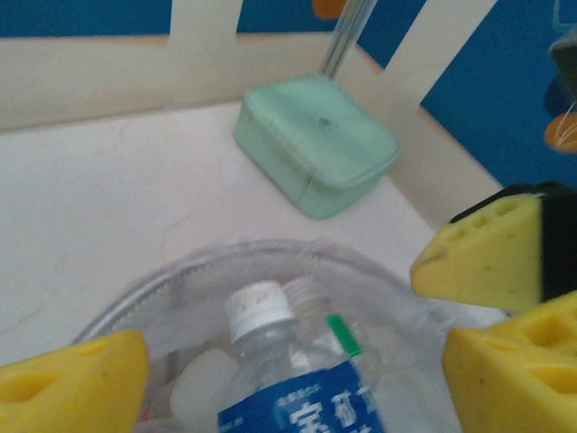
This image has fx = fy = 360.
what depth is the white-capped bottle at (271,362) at approx. 15.3 centimeters
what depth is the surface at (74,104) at approx. 56.9 centimeters
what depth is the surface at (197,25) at approx. 58.6 centimeters
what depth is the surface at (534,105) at approx. 57.1 centimeters
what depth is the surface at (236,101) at approx. 75.4 centimeters
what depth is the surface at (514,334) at approx. 10.2 centimeters
